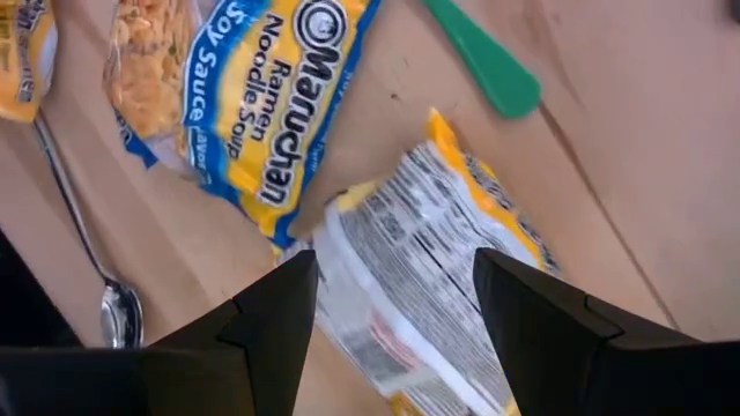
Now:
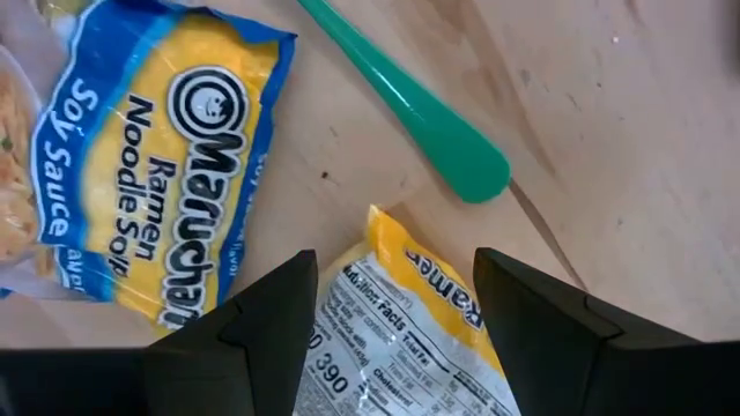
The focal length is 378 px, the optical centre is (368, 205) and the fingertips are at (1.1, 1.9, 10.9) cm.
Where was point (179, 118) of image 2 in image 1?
[300, 31]
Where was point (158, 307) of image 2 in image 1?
[257, 186]
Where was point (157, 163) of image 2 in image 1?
[279, 64]
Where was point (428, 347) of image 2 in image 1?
[468, 216]
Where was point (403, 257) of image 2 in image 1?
[453, 148]
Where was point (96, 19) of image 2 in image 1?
out of view
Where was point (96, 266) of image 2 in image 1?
[216, 148]
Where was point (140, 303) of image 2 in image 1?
[245, 180]
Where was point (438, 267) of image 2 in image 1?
[478, 165]
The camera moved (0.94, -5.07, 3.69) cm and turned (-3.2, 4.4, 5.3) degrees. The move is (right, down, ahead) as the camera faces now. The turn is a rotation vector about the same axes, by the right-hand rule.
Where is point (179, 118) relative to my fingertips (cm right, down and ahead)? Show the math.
In image 1: (300, 31)
Lens distortion: small
Without the rotation = (300, 31) rotated by (3.2, -4.4, -5.3) degrees = (250, 10)
Shift in y = 10 − 118 = -108 px
Pixels from centre = 10 − 205 = -195 px
Depth = (focal length × move down − pixels from centre × move ahead) ÷ shift = (378 × (-5.07) − (-195) × 3.69) ÷ (-108) = (-1916.46 − (-719.55)) ÷ (-108) = -1196.91 ÷ (-108) = 11.1 cm
Right of the camera = (x − centre x) × depth ÷ focal length = (179 − 368) × 11.1 ÷ 378 = -5.5 cm
Down from the camera = (y − centre y) × depth ÷ focal length = (118 − 205) × 11.1 ÷ 378 = -2.6 cm
From the fingertips = (right, down, depth) − fingertips = (-5.5, -2.6, 11.1) − (1.1, 1.9, 10.9) = (-6.6, -4.5, 0.2) cm
Between the fingers? no
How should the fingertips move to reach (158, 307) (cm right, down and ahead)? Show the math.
In image 1: (257, 186)
Lens distortion: small
Without the rotation = (257, 186) rotated by (3.2, -4.4, -5.3) degrees = (222, 176)
Shift in y = 176 − 307 = -131 px
Pixels from centre = 176 − 205 = -29 px
Depth = (focal length × move down − pixels from centre × move ahead) ÷ shift = (378 × (-5.07) − (-29) × 3.69) ÷ (-131) = (-1916.46 − (-107.01)) ÷ (-131) = -1809.45 ÷ (-131) = 13.8 cm
Right of the camera = (x − centre x) × depth ÷ focal length = (158 − 368) × 13.8 ÷ 378 = -7.7 cm
Down from the camera = (y − centre y) × depth ÷ focal length = (307 − 205) × 13.8 ÷ 378 = 3.7 cm
From the fingertips = (right, down, depth) − fingertips = (-7.7, 3.7, 13.8) − (1.1, 1.9, 10.9) = (-8.8, 1.8, 2.9) cm
Between the fingers? no
